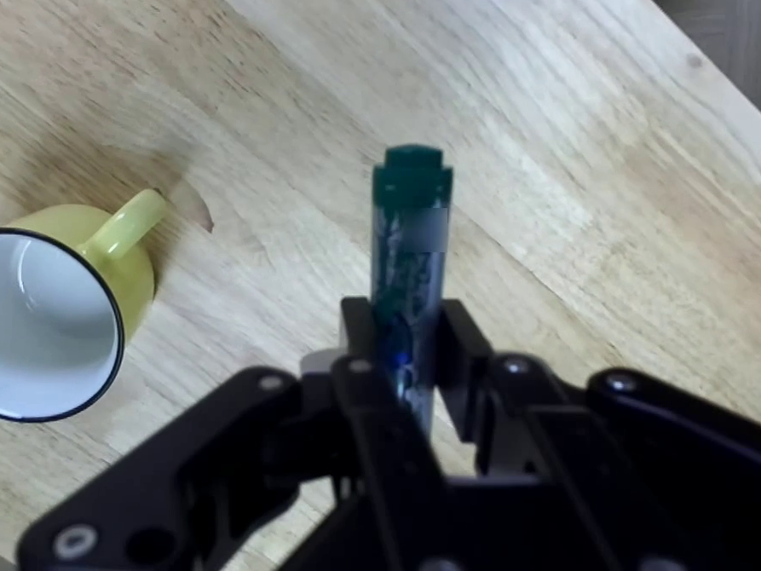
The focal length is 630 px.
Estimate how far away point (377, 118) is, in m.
0.34
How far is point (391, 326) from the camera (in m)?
0.16
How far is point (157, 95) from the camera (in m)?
0.34
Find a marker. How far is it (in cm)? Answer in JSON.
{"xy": [412, 180], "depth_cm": 14.8}
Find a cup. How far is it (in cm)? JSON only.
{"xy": [34, 295], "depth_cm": 36.0}
